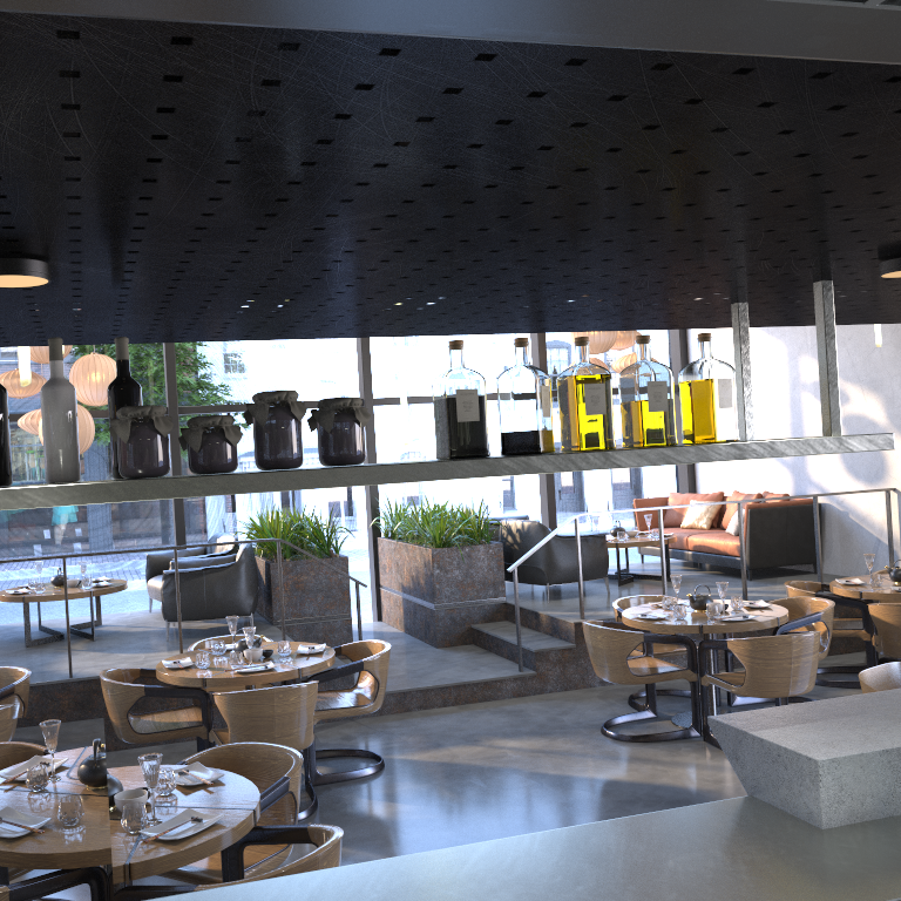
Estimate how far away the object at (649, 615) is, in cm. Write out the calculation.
Endpoints: (634, 618), (668, 613)
True size: about 23.2 cm
Size in the image = sqrt((668 - 634)^2 + (618 - 613)^2) = 34 px
Focal length: about 1040 px
Depth = focal length * true size / size in the image = 1040 * 23.2 / 34 = 709.6 cm
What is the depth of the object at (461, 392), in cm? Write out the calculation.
Endpoints: (455, 340), (463, 458)
True size: about 27.5 cm
Size in the image = sqrt((463 - 455)^2 + (458 - 340)^2) = 118 px
Depth = focal length * true size / size in the image = 1040 * 27.5 / 118 = 242.4 cm
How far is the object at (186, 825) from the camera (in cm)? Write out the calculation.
Endpoints: (145, 842), (219, 817)
True size: about 25.8 cm
Size in the image = sqrt((219 - 145)^2 + (842 - 817)^2) = 78 px
Depth = focal length * true size / size in the image = 1040 * 25.8 / 78 = 344.0 cm
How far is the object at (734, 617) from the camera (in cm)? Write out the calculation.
Endpoints: (718, 620), (757, 617)
True size: about 25.6 cm
Size in the image = sqrt((757 - 718)^2 + (620 - 617)^2) = 39 px
Depth = focal length * true size / size in the image = 1040 * 25.6 / 39 = 682.7 cm
